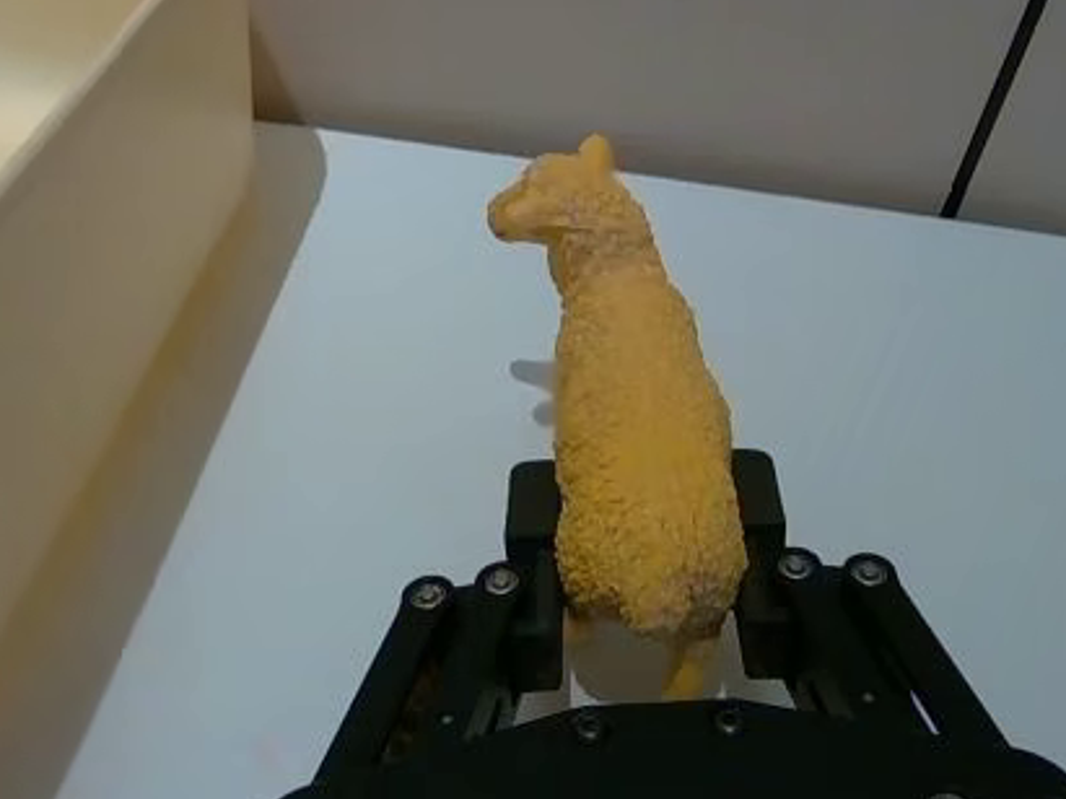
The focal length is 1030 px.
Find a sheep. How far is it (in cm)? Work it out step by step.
Pixel: (634, 405)
Endpoints: (554, 434), (725, 402)
Size in pixels = sqrt((725 - 554)**2 + (434 - 402)**2) = 174 px
Actual size ~ 2.8 cm
Distance from the camera = focal length * actual size / size in pixels = 1030 * 2.8 / 174 = 16.6 cm
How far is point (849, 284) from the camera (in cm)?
26.5
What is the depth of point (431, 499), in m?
0.201
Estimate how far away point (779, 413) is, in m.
0.231
